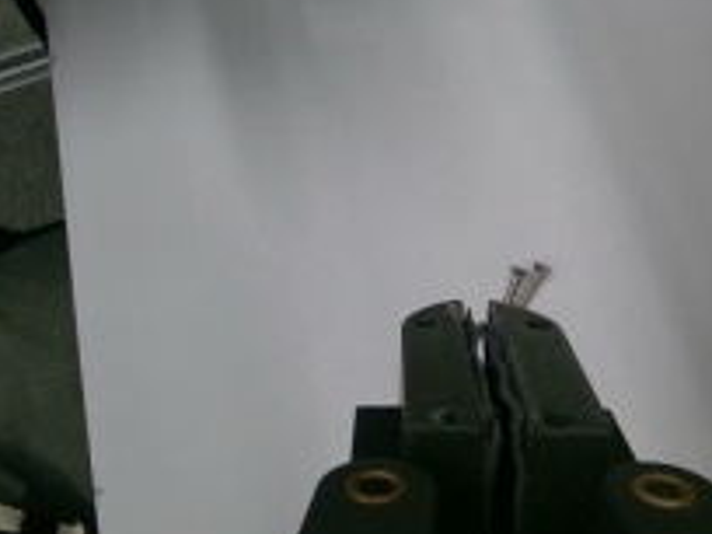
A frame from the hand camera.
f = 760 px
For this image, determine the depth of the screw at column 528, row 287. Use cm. 26.1 cm.
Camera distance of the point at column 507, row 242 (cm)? 27.1 cm.
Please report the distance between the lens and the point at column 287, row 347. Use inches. 10.7 in.
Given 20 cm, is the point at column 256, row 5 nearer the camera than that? No.
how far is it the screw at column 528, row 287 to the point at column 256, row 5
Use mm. 183 mm.
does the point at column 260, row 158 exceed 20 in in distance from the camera No.
